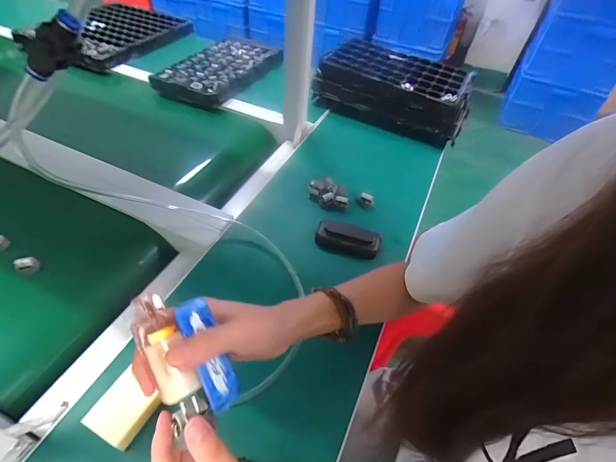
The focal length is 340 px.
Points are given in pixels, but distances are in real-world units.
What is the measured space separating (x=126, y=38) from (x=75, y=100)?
1.359 feet

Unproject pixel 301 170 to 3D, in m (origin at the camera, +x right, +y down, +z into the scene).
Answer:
(-0.014, -0.131, 0.724)

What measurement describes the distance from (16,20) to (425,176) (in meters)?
1.578

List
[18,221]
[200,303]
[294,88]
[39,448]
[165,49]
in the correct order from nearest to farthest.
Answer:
1. [200,303]
2. [39,448]
3. [18,221]
4. [165,49]
5. [294,88]

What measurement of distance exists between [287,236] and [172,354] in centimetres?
37.5

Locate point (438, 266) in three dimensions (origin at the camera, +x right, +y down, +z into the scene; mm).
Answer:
(157, 42, 402)

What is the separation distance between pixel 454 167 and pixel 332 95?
1359 mm

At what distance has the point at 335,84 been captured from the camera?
2.762 ft

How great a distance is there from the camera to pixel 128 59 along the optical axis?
0.996 m

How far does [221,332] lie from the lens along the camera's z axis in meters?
0.235

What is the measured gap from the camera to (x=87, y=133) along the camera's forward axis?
82.0 cm

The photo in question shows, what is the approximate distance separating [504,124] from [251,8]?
1.949m

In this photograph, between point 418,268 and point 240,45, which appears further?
point 240,45

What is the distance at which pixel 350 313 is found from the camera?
1.150ft

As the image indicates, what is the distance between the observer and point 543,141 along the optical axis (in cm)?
216.1

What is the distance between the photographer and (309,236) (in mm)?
589

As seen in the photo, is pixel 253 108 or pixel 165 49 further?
pixel 165 49

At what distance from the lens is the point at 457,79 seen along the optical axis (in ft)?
2.729

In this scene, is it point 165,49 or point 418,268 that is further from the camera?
point 165,49

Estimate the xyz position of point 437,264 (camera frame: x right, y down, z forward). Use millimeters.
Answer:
(156, 41, 405)

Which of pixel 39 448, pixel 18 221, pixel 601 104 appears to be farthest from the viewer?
pixel 601 104

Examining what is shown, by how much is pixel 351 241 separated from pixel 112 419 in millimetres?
387

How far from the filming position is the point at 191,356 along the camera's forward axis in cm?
21.8
